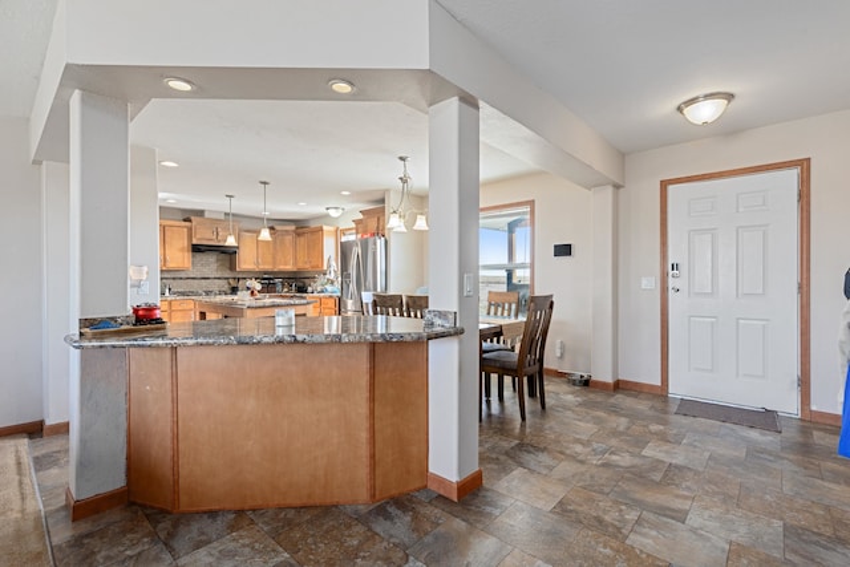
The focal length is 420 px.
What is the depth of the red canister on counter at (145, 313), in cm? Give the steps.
Opposite edges: (132, 313), (160, 310)
Actual span ≈ 14.8 cm
Span in pixels = √((160 − 132)² + (313 − 310)²) = 28 px
Distance = focal length × actual span / span in pixels = 420 × 14.8 / 28 = 222.0 cm
